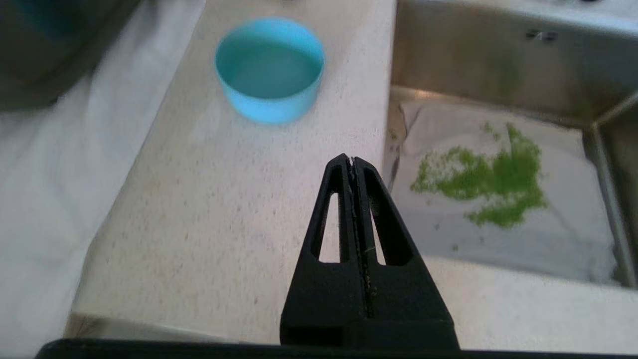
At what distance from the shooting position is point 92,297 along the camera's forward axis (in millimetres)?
286

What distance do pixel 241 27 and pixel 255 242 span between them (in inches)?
8.90

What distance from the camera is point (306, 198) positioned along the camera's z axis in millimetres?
334

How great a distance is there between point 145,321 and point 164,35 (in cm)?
32.4

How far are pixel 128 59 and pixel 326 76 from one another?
0.761 feet

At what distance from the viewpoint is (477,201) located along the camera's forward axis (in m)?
0.609

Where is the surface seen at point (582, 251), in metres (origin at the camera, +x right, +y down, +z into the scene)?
(0.503, 0.139, 0.612)

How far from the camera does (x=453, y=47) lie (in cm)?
58.3

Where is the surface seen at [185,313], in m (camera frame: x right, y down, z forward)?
(-0.122, 0.121, 0.286)

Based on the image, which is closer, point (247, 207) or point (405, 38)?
point (247, 207)

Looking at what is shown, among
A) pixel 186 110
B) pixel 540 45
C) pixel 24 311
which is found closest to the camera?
pixel 24 311

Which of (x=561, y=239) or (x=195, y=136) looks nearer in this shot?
(x=195, y=136)

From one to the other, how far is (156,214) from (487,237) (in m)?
0.547

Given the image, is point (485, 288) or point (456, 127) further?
point (456, 127)

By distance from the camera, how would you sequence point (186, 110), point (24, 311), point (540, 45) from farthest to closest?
point (540, 45), point (186, 110), point (24, 311)

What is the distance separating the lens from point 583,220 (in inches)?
24.87

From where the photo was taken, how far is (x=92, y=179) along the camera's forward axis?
1.035 ft

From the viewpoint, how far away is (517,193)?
63.0cm

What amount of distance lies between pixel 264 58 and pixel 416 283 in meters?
0.353

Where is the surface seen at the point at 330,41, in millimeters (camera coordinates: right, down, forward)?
(12, -180, 418)

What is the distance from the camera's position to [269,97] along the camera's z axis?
369 mm

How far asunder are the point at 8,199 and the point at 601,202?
36.79 inches

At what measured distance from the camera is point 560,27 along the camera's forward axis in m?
0.517
